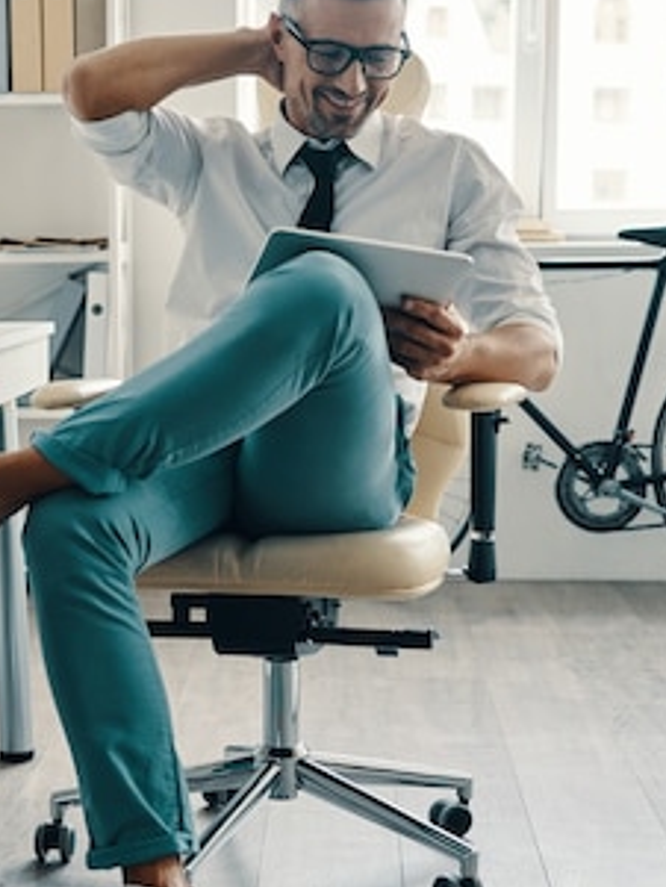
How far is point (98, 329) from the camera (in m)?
4.08
